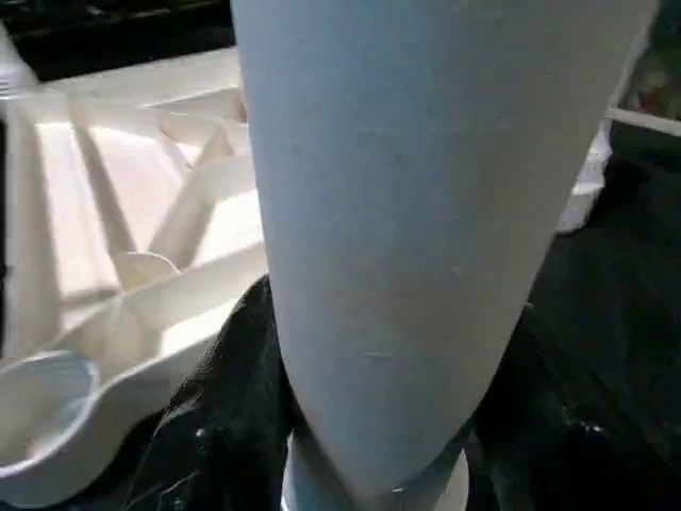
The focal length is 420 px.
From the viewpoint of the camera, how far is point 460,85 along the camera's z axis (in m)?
0.039

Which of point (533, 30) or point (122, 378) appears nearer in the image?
point (533, 30)

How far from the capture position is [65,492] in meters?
0.187

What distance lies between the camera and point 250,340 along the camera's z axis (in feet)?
0.230

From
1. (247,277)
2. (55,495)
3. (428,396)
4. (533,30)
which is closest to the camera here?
(533,30)

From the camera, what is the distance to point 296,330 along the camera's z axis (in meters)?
0.064

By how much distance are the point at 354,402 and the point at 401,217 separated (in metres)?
0.033

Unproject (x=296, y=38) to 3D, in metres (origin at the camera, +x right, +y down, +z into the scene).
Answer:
(-0.004, -0.021, 0.040)

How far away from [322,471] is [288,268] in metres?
0.046

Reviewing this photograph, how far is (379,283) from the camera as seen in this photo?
0.170 feet

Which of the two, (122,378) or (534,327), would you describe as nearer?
(534,327)

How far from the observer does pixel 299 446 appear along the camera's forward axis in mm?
84

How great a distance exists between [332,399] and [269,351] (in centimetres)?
1.3

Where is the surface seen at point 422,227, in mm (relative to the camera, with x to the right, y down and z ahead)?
(9, -3, 47)

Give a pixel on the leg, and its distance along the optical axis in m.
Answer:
(426, 213), 0.046 m

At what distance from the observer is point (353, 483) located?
7.9cm

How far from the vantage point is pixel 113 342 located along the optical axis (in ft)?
0.733

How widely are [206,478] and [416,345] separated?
3.1 cm
